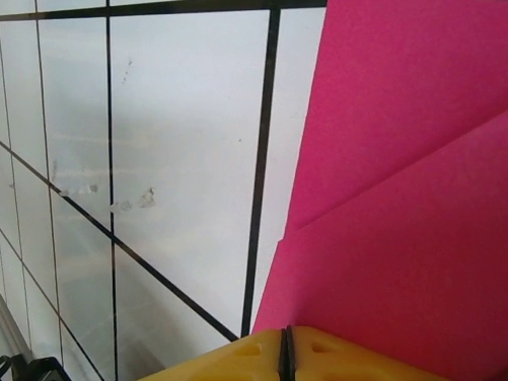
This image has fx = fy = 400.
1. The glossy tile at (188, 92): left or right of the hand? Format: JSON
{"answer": "left"}
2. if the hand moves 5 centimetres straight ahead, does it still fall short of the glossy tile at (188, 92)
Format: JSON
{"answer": true}
